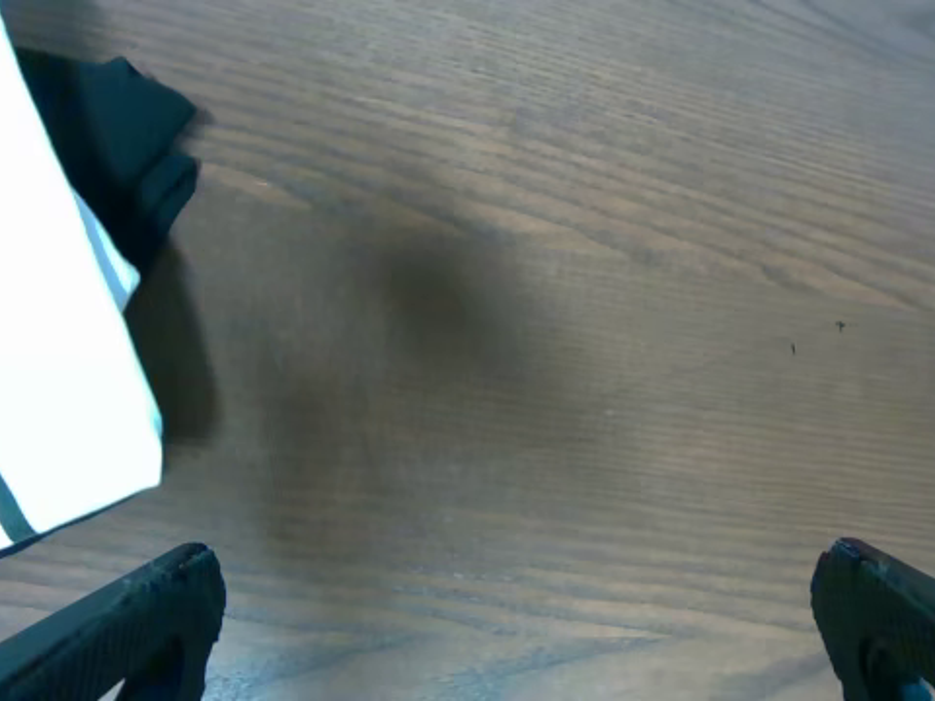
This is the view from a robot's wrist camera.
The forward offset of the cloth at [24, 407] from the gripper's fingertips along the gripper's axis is 7.9 cm.
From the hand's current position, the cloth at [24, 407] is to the left.
